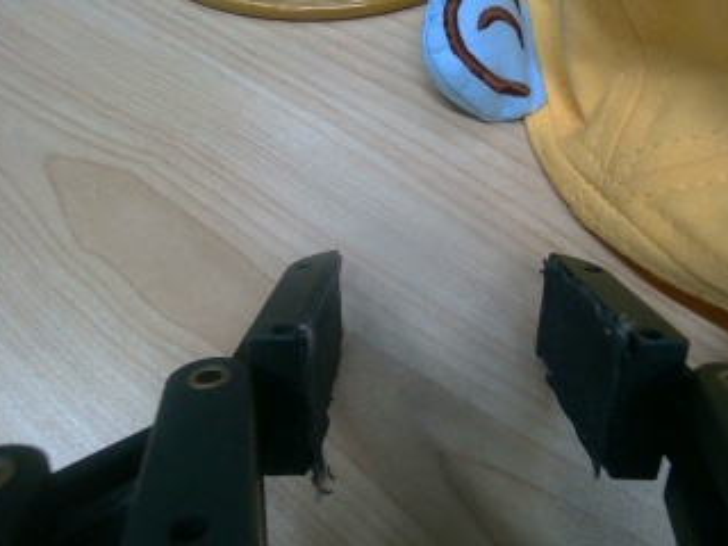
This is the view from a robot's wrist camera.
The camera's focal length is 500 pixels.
the point at (117, 210) to the point at (669, 226) depth separation:
2.2 cm
the point at (619, 426) camera range:
6.9 cm
the point at (51, 87) z-depth:
15.3 cm
estimated depth of the point at (290, 228):
12.6 cm
